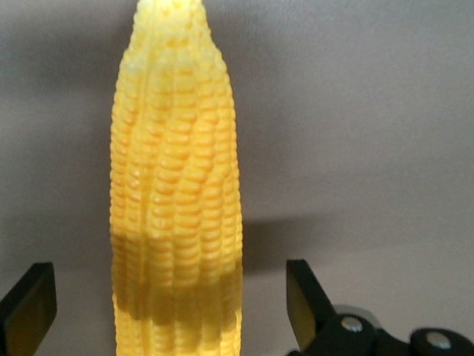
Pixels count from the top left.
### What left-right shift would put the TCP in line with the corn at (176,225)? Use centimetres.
right: 0.4

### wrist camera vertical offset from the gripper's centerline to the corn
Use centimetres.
up: 3.2

